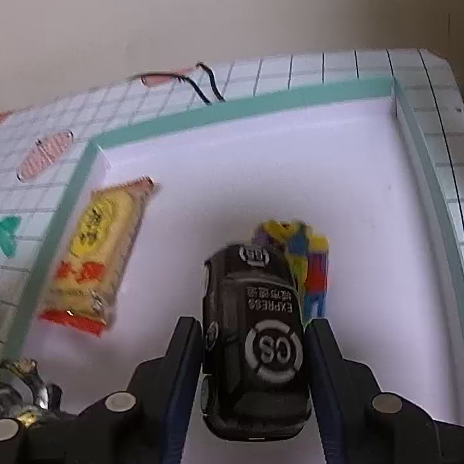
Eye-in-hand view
If I want a cropped picture showing the black toy car without the yellow snack packet at (82, 292), should I cut from the right or left side?
left
From the camera's view, which side of the black toy car should I push, right or left, to slide it toward the yellow snack packet at (82, 292)?
right
A helper must lay a rope straight from the camera to one object. Which requires the shortest rope, the yellow snack packet at (82, 292) or the black toy car?
the black toy car
